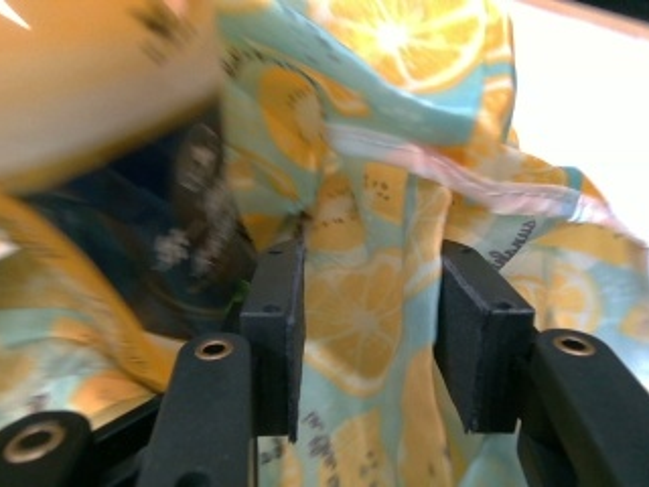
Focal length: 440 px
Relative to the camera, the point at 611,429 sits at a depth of 5 centimetres.
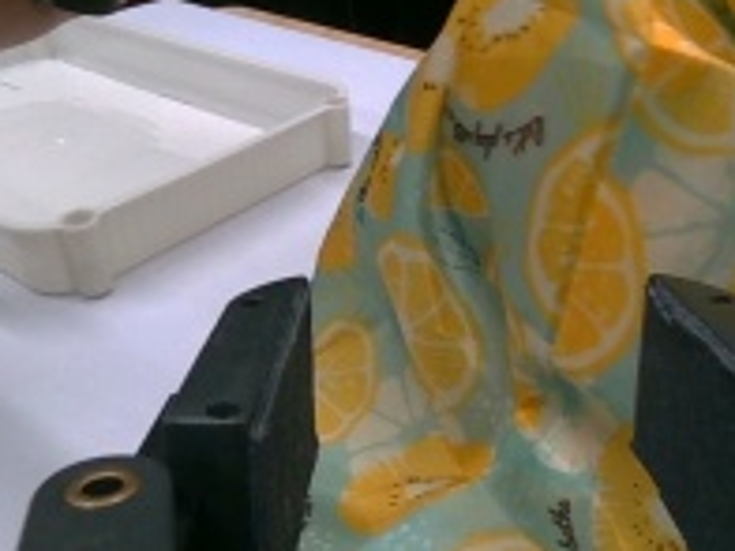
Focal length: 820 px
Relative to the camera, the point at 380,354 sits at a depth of 23 centimetres.
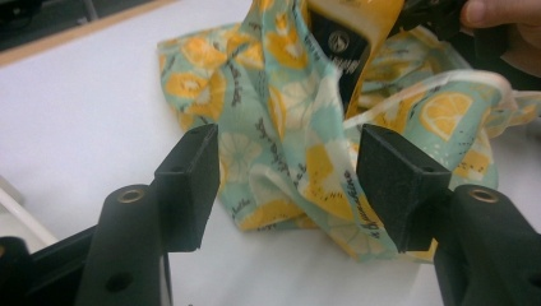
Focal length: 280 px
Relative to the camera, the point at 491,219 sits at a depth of 6 centimetres.
